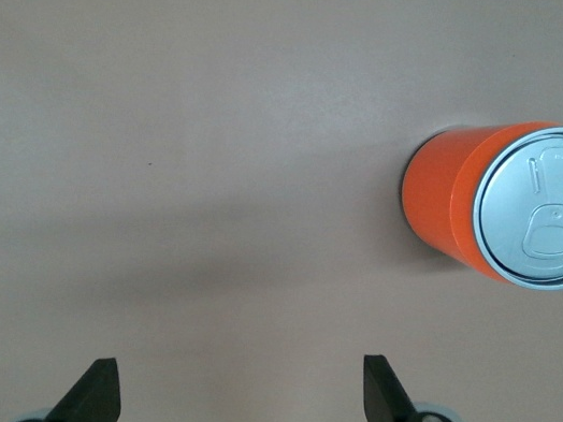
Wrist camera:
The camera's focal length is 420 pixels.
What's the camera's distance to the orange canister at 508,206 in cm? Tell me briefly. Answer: Looks like 42 centimeters.
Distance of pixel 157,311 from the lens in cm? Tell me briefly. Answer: I'd estimate 64 centimeters.
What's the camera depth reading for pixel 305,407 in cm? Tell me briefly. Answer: 67 centimeters, roughly.
